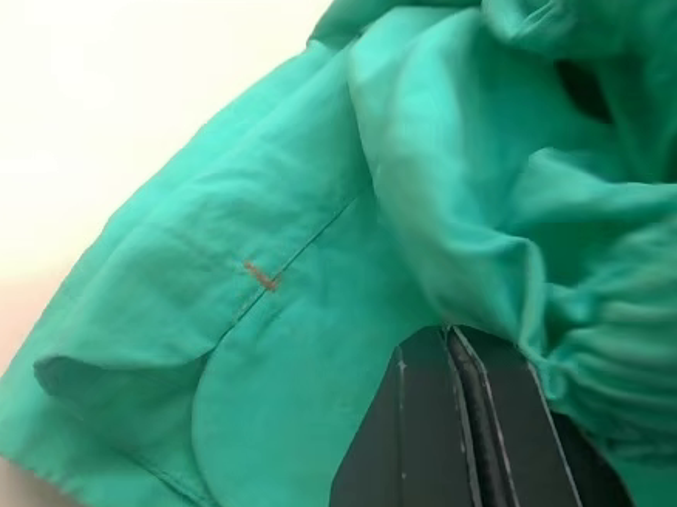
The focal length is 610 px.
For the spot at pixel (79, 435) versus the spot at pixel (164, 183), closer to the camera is the spot at pixel (79, 435).
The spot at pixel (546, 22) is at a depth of 10.0 centimeters.
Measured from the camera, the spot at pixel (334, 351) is 10.8 centimeters away.
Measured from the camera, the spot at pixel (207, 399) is 10.7 centimeters away.
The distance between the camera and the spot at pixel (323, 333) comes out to 11.0 centimeters.
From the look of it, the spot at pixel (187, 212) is 11.1 centimeters from the camera.
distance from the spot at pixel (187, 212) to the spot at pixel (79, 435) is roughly 4.4 centimeters
